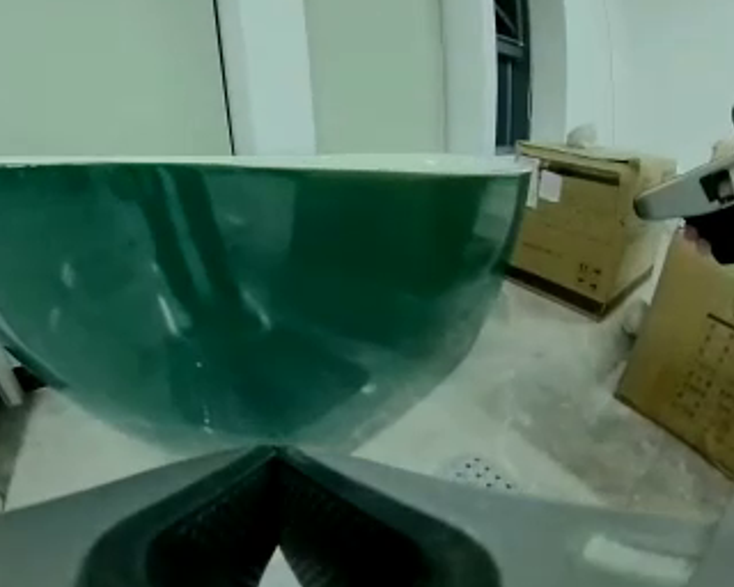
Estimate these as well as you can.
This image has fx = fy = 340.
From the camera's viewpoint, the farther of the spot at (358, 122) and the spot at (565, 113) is the spot at (565, 113).
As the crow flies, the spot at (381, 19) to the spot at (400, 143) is 0.52 m.
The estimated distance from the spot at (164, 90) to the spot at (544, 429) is 1.39 m.
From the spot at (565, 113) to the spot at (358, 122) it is 1.42 m.
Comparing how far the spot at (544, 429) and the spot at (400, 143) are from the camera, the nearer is the spot at (544, 429).
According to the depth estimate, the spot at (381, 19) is 1.20 m from the camera.
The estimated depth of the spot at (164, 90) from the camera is 0.82 m.
